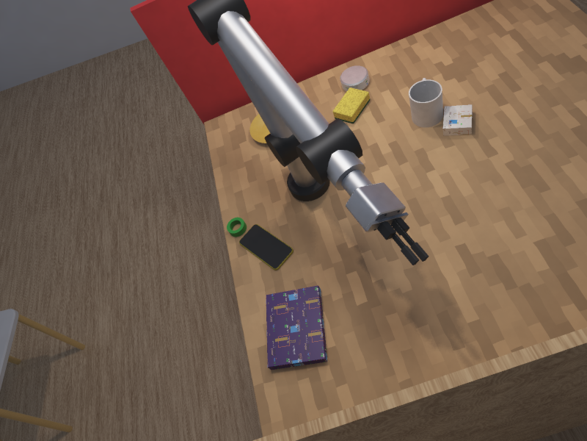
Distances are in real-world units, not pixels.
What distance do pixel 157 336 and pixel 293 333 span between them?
1391 millimetres

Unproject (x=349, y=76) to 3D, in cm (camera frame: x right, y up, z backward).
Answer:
(16.8, 43.2, -139.0)

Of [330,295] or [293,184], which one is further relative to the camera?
[293,184]

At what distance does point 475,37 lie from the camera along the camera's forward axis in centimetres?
136.9

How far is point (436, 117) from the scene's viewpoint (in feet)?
4.01

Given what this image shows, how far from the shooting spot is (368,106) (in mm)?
1348

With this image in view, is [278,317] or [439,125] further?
[439,125]

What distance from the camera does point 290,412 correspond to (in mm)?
958

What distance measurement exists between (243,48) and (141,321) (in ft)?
5.76

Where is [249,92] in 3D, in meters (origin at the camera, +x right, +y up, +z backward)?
(-0.095, 0.279, -1.009)

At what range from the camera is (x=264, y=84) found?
0.88 meters

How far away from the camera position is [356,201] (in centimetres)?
78.7

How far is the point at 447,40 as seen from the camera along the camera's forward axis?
4.579ft

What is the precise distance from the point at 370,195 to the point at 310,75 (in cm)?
85.4

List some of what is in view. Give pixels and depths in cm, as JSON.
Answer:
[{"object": "box", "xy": [457, 120], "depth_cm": 119.2}, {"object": "sponge", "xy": [351, 105], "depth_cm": 132.6}, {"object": "mug", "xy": [428, 109], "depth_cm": 119.1}]

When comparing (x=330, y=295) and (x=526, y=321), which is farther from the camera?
(x=330, y=295)

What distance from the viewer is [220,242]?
2.40 metres

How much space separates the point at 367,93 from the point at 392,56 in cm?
19.1
